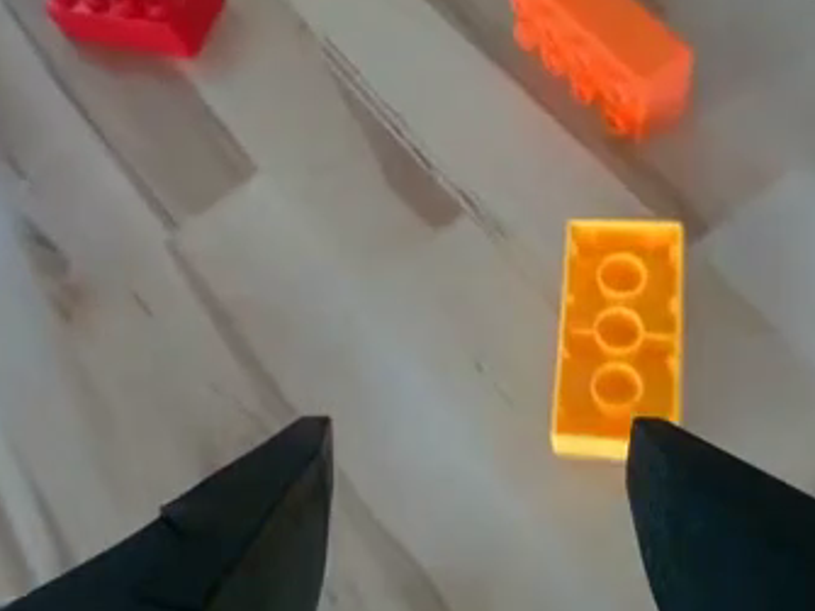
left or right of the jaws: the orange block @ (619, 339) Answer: right
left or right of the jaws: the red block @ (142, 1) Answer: left
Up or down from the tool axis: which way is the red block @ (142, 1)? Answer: up
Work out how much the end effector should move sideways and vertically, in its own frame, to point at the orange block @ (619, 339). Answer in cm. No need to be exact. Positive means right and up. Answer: (4, -2)
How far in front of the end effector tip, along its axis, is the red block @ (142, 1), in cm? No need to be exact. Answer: 23
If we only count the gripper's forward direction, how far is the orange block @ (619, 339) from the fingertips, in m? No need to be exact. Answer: 0.10
